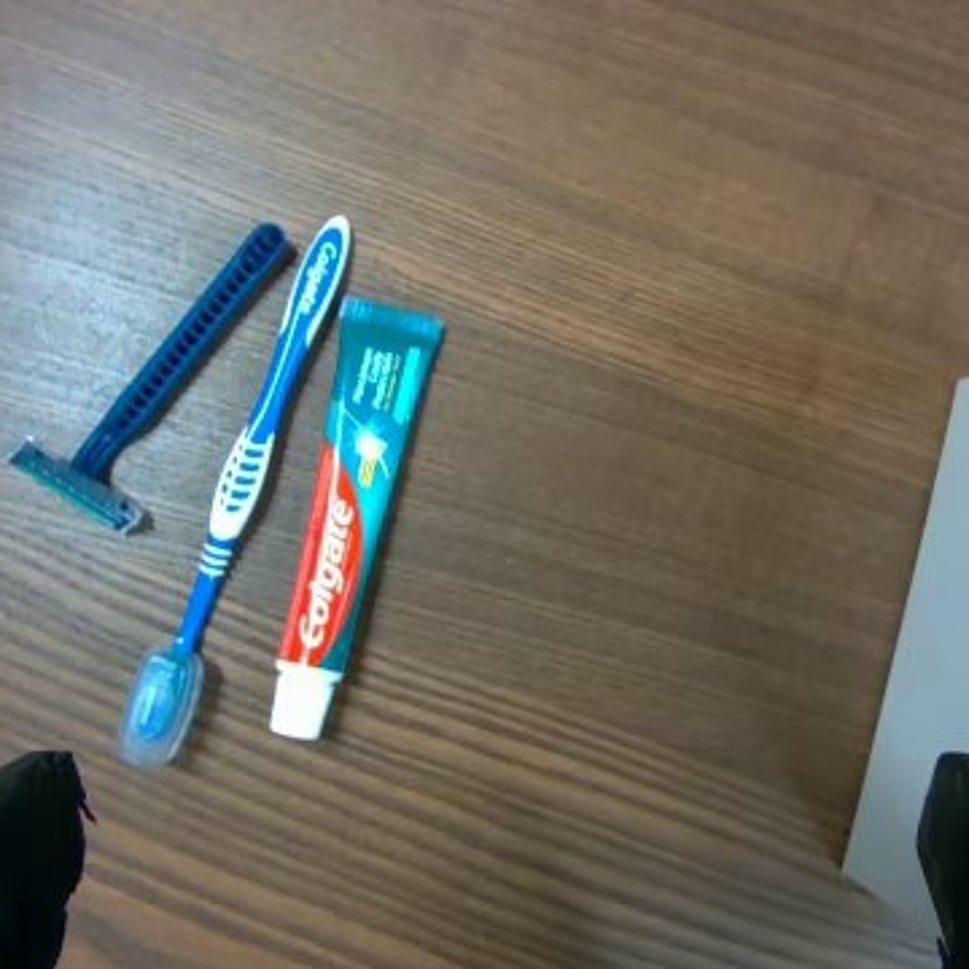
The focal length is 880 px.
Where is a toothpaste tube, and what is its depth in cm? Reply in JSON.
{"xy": [388, 337], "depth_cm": 29.5}
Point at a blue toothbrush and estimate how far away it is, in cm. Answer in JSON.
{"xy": [168, 682], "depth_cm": 27.1}
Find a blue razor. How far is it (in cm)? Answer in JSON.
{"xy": [79, 475], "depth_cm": 27.7}
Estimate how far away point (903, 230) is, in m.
0.33
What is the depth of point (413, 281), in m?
0.30
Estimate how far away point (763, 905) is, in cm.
30.0
